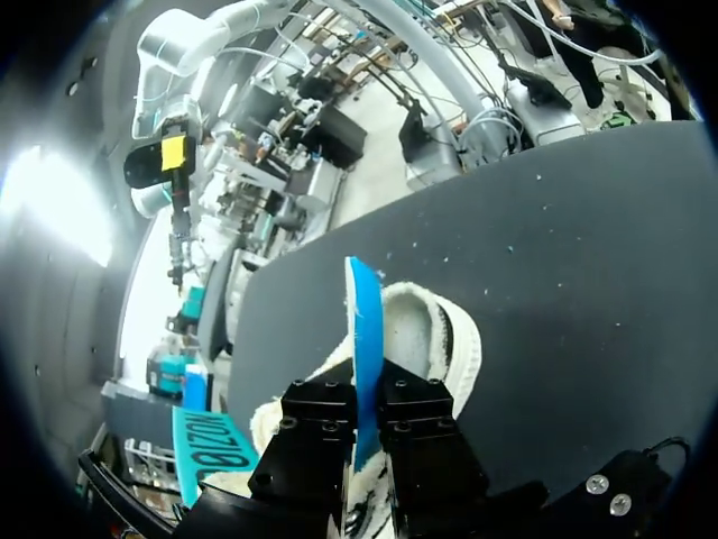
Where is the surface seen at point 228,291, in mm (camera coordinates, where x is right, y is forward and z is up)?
(-710, 1079, -79)

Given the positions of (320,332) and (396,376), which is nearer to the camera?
(396,376)

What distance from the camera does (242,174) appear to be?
1.794 metres

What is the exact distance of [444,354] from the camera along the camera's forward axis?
121 millimetres

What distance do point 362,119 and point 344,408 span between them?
296.8 centimetres

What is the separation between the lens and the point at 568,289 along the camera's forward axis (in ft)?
0.347

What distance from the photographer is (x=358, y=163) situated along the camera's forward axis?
78.60 inches

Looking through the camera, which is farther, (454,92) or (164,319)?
(164,319)

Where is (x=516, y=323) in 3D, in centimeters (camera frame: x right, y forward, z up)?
(9.6, 12.6, -3.0)

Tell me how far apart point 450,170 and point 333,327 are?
0.822 metres

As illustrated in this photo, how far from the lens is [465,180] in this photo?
191mm

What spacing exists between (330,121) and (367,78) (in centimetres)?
238.9

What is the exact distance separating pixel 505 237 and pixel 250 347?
1.609ft

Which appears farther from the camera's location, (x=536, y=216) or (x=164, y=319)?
(x=164, y=319)

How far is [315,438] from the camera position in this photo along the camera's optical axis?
0.207ft

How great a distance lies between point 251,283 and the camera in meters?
0.575

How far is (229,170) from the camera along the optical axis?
172.4cm
